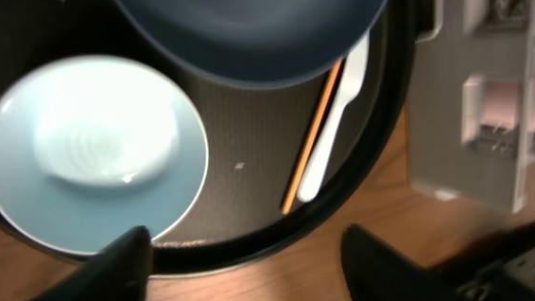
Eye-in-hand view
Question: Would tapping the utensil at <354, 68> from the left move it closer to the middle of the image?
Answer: No

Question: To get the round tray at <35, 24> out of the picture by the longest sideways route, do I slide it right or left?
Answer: Right

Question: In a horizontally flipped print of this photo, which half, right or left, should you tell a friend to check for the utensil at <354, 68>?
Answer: Left

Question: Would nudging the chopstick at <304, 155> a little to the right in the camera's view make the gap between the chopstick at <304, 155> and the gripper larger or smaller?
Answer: Larger

